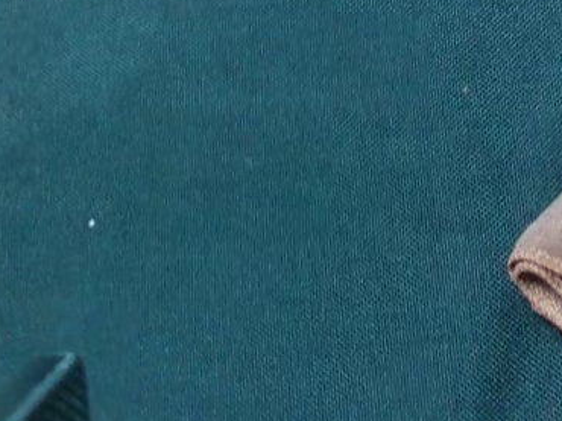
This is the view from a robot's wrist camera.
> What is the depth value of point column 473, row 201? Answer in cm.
I'd say 34.4 cm.
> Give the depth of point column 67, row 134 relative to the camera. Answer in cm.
Its depth is about 38.9 cm.
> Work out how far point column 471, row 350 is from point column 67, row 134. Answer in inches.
roughly 7.4 in
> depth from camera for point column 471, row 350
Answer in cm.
32.4 cm.
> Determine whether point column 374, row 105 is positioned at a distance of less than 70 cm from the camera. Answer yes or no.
yes
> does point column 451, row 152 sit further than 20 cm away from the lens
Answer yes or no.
yes
